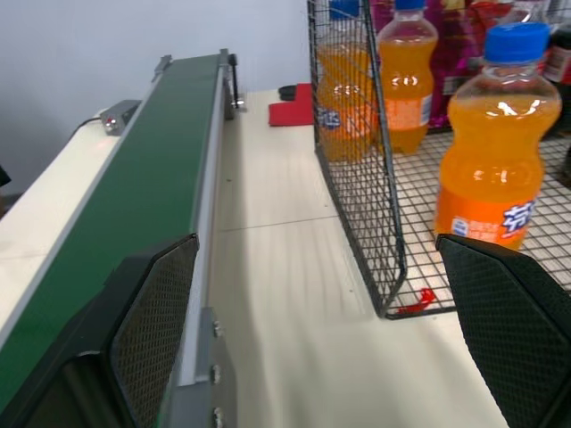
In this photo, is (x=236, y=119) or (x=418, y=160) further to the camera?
(x=236, y=119)

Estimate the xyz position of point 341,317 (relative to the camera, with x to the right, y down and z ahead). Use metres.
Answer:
(0.038, 0.072, 0.245)

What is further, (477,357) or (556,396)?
(477,357)

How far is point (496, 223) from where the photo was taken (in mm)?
229

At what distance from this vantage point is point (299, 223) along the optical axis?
0.332m

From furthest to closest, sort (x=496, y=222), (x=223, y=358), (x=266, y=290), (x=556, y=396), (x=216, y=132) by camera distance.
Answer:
(x=216, y=132) > (x=266, y=290) > (x=496, y=222) > (x=223, y=358) > (x=556, y=396)

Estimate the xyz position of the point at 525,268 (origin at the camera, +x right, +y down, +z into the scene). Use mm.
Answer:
(49, 11, 72)

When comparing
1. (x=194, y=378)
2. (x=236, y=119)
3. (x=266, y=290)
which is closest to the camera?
(x=194, y=378)

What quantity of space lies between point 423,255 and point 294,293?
108 millimetres

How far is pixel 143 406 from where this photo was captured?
0.064 meters

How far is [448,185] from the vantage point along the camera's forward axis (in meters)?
0.235

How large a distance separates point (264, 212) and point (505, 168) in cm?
20.9

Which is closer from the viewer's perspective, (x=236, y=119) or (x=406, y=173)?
(x=406, y=173)

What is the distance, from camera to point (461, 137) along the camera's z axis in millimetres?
221

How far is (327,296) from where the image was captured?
261mm

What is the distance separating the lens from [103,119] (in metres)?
0.544

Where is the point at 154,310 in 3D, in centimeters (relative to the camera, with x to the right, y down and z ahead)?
(-2.6, 1.9, 7.0)

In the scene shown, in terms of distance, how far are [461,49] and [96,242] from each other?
1.349 ft

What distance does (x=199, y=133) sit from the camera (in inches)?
13.34

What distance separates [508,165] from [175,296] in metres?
0.212

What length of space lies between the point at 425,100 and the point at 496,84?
0.571 ft

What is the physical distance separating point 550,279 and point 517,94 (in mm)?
170

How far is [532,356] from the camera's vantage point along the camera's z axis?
0.209 ft
